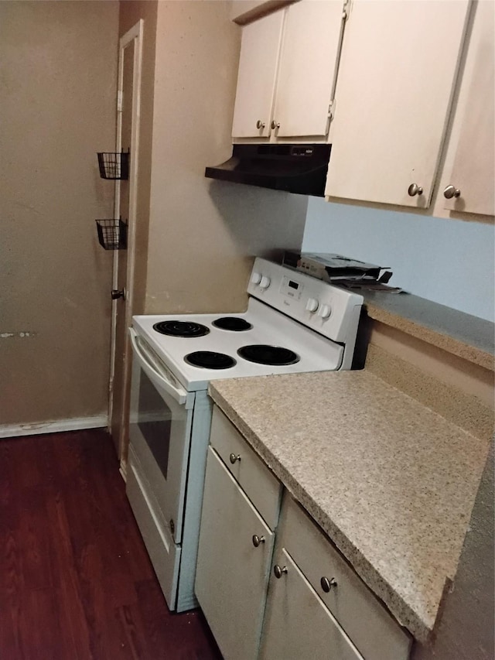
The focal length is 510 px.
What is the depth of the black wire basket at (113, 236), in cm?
265.4
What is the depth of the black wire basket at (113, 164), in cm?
254.1
